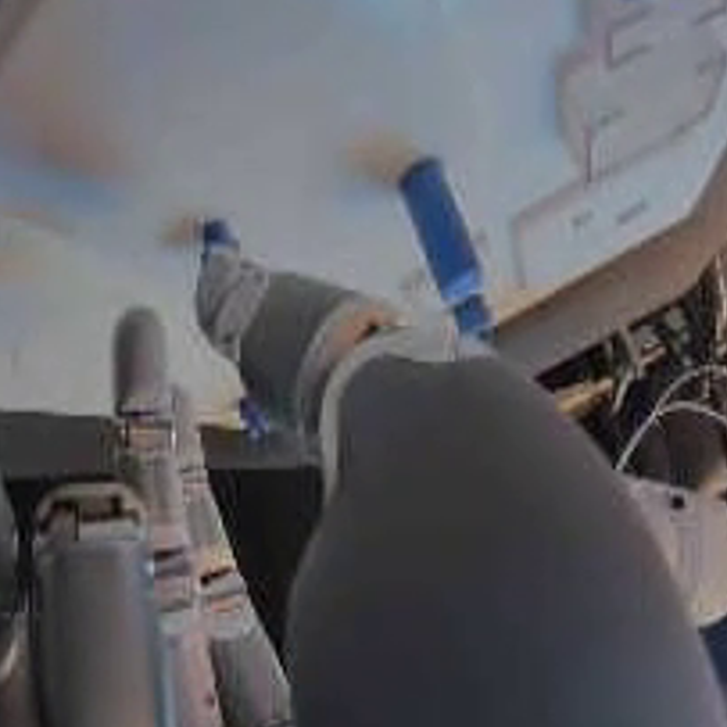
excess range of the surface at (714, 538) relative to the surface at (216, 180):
237 millimetres.
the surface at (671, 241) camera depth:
424 millimetres.
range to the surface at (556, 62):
164 millimetres.
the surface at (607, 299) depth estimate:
511 millimetres.
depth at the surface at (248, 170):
151 millimetres.
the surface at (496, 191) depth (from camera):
226 millimetres.
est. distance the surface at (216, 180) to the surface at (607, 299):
483 millimetres.
